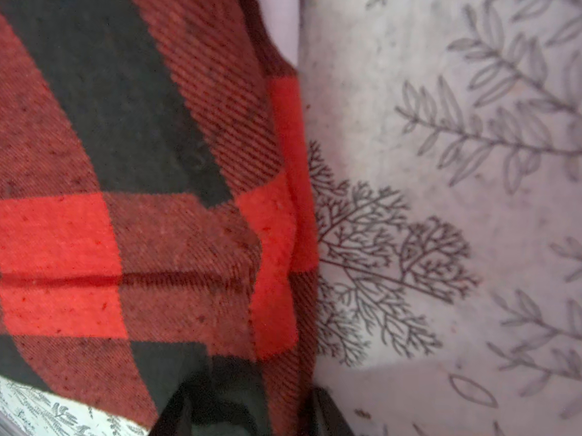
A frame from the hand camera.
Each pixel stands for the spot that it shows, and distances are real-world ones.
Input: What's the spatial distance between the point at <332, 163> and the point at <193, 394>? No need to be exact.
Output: 7 centimeters
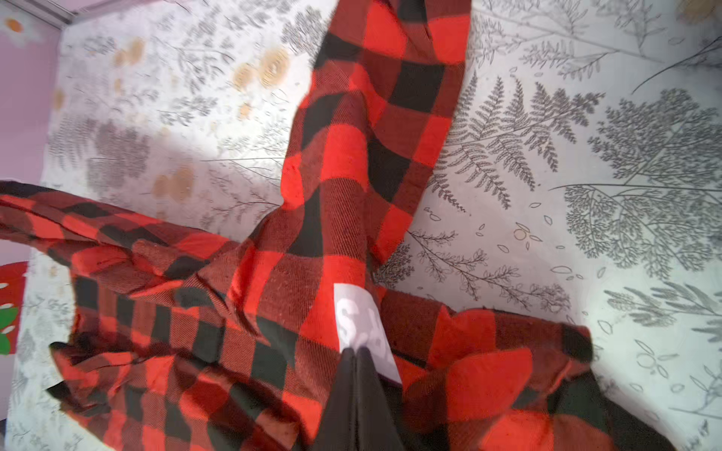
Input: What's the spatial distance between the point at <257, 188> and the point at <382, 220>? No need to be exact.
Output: 15 centimeters
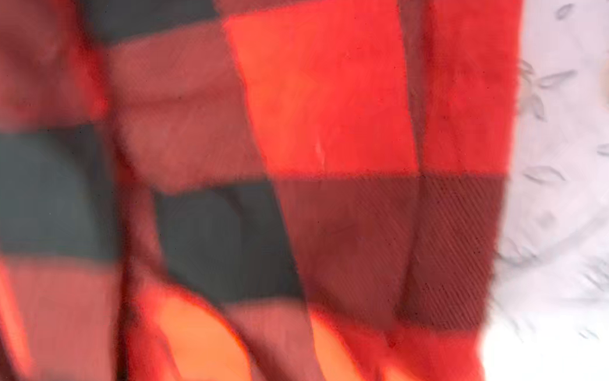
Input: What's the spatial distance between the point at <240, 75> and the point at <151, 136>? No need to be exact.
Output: 3 centimeters
